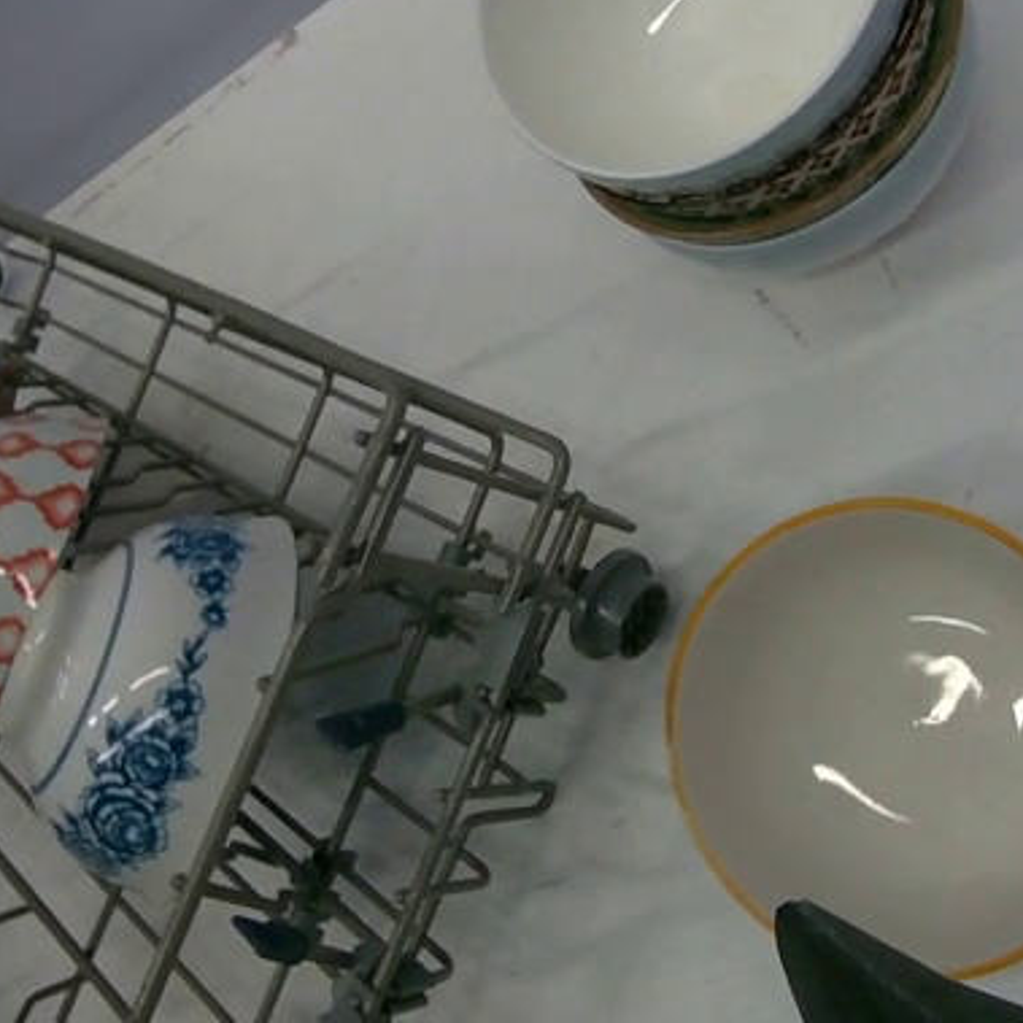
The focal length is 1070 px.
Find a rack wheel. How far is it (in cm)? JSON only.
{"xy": [614, 619], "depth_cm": 30.1}
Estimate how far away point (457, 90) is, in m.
0.390
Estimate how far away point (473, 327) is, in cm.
37.0
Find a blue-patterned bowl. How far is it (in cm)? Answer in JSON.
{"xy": [128, 705], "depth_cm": 24.4}
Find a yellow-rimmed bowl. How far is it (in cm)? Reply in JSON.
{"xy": [902, 732], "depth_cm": 28.2}
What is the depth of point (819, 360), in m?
0.306
